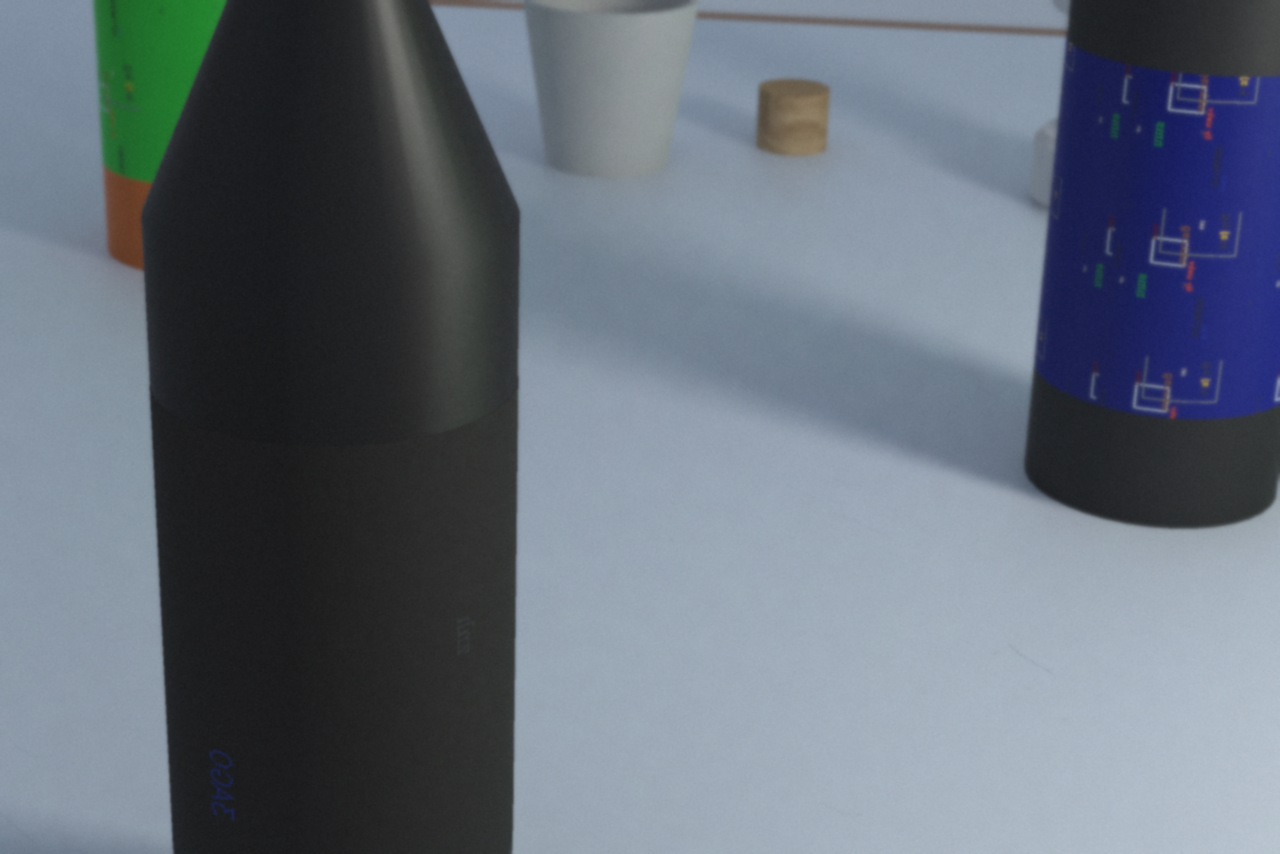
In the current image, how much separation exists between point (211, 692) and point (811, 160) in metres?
0.762

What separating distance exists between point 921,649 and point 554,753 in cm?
12.7

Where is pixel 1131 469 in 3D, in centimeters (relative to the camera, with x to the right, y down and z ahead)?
(16.4, 1.4, 79.8)

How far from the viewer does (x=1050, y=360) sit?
81.2 centimetres

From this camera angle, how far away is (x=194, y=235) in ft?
1.494

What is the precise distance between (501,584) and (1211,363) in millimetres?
357

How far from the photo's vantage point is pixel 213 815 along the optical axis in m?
0.503

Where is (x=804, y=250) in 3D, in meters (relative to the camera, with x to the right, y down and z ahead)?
(0.074, -0.079, 1.071)

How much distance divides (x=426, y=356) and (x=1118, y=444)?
39.1cm

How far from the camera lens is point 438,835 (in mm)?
504

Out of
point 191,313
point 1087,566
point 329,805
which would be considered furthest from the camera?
point 1087,566

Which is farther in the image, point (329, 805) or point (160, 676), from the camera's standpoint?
point (160, 676)

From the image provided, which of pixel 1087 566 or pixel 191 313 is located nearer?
pixel 191 313

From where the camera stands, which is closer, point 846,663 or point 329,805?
point 329,805

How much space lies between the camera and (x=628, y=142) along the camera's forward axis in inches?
45.62

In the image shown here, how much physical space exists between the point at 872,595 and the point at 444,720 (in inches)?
10.95

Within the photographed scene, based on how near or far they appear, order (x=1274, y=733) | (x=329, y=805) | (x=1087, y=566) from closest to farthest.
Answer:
1. (x=329, y=805)
2. (x=1274, y=733)
3. (x=1087, y=566)

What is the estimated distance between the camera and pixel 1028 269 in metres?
1.056

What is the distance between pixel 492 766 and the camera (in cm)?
51.3

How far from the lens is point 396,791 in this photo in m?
0.494

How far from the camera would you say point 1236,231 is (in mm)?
764

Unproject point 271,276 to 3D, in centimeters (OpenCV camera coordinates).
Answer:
(-6.9, -2.8, 44.9)

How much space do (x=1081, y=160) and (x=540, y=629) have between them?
0.236 metres
